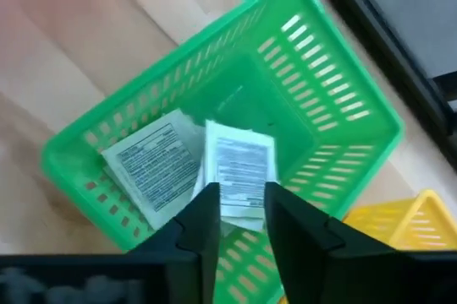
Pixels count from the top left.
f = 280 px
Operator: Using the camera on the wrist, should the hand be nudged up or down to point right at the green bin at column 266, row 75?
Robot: Up
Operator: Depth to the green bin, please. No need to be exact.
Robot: Approx. 19 cm
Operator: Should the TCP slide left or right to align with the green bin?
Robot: Right
